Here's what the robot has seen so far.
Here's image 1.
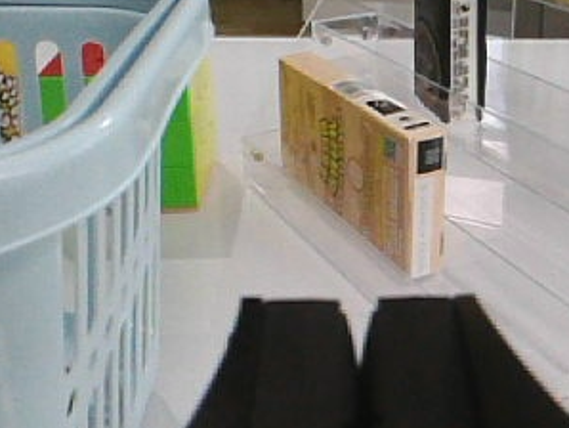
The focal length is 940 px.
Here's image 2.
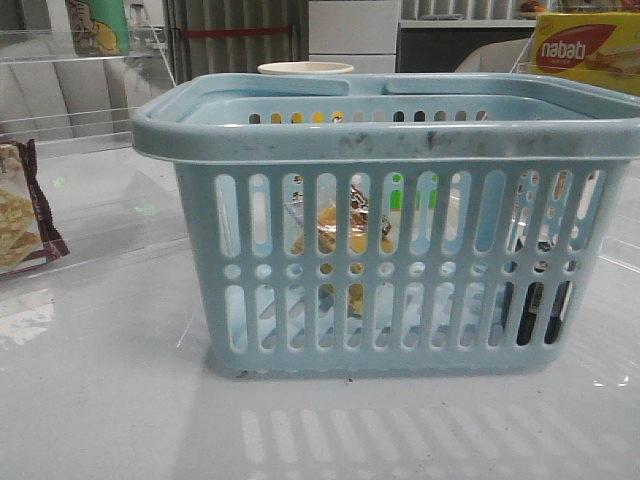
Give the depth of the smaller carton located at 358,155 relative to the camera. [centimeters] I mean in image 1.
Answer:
52.0 centimeters.
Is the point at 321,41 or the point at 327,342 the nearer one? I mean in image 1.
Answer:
The point at 327,342.
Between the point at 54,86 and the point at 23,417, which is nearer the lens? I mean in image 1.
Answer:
The point at 23,417.
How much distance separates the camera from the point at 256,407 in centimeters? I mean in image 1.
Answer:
9.1 centimeters.
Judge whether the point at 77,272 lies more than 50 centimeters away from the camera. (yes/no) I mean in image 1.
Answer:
No.
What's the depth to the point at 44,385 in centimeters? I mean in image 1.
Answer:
26.5 centimeters.
